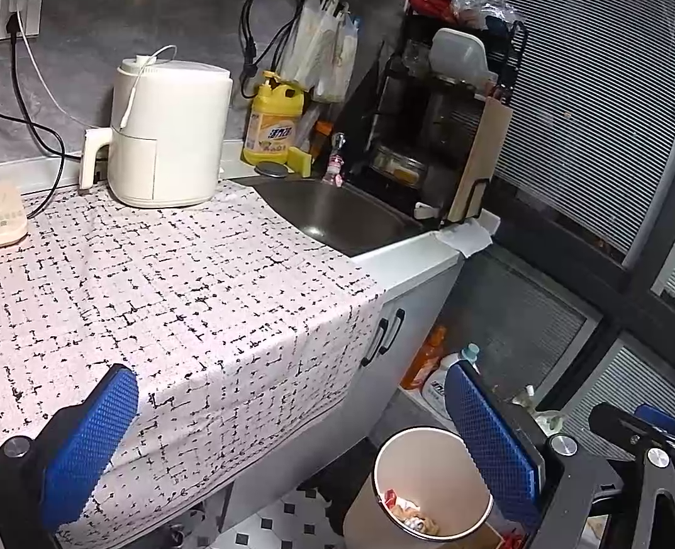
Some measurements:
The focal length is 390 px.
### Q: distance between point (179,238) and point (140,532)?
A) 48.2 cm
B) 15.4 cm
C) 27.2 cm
A

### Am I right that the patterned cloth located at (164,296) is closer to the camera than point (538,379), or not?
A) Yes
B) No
A

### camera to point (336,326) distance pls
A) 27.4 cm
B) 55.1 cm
B

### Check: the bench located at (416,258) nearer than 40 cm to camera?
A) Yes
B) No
B

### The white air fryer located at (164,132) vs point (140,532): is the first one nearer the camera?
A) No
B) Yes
A

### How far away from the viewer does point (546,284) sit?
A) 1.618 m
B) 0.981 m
B

